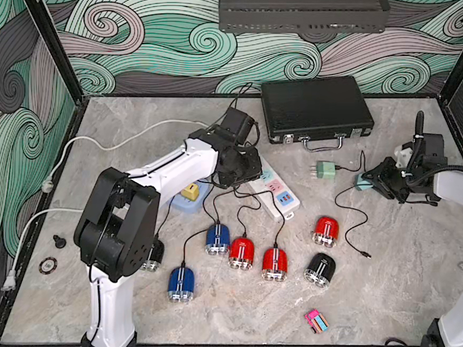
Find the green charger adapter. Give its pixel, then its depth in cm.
(322, 169), 103.1 cm
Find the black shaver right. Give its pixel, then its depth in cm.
(321, 268), 85.3 cm
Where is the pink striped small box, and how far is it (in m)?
(315, 320), 0.785 m
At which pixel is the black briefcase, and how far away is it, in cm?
(317, 123), 107.1 cm
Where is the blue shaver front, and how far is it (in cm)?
(180, 281), 83.3 cm
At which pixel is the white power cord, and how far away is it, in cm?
(46, 186), 105.1 cm
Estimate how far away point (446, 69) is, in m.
1.207
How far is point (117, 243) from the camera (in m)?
0.517
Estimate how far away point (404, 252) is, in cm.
91.2
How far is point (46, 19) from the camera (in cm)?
104.4
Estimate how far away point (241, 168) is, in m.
0.829
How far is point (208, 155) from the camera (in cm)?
66.4
